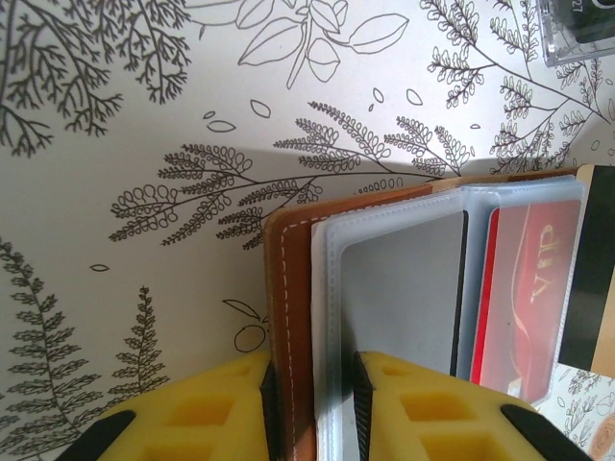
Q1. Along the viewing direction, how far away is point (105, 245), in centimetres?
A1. 7.7 cm.

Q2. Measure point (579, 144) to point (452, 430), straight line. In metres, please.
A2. 0.153 m.

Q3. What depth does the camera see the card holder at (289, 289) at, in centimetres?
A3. 7.5 cm.

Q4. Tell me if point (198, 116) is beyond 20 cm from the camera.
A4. Nope.

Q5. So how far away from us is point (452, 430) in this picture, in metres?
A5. 0.057 m.

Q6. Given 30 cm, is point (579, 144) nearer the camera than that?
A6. Yep.

